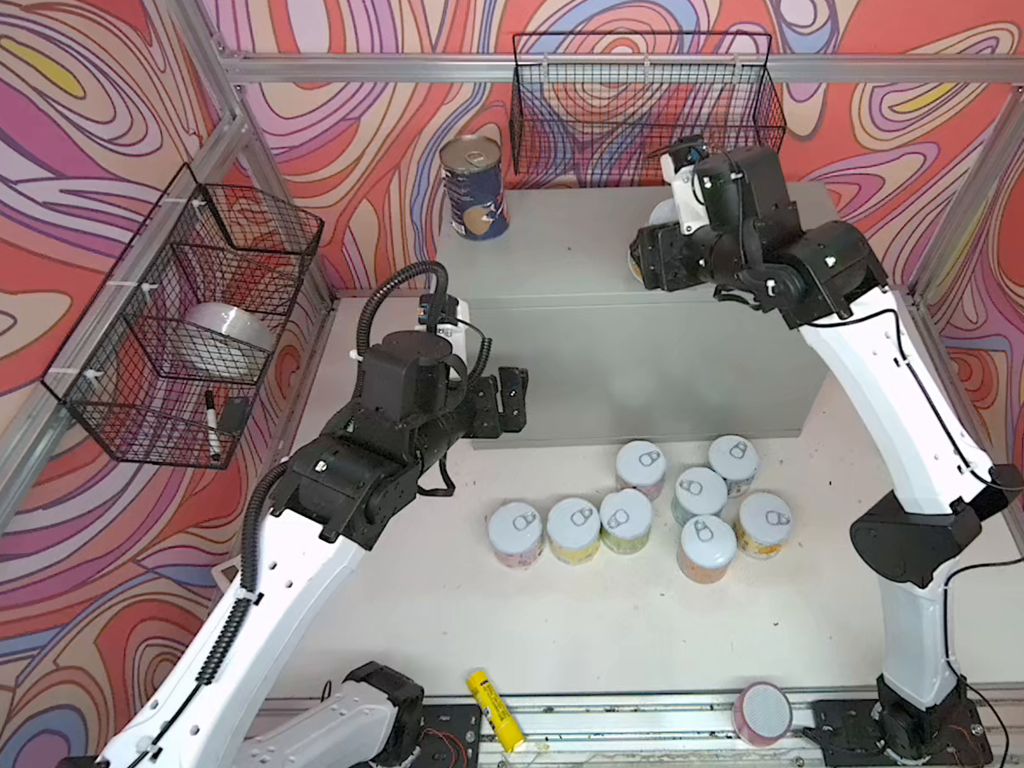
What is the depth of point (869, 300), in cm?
49.1
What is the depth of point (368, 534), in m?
0.471
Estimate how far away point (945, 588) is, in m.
0.571
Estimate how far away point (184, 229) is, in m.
0.792
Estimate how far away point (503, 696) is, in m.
0.775
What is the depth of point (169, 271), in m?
0.771
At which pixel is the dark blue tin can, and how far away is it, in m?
(471, 164), 0.734 m
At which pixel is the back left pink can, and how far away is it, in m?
(641, 465), 0.929 m
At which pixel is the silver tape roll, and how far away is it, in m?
(228, 339), 0.714 m
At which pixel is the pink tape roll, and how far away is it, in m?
(763, 712), 0.728 m
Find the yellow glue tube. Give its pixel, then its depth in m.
(510, 735), 0.739 m
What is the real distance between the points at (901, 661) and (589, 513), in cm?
41.0
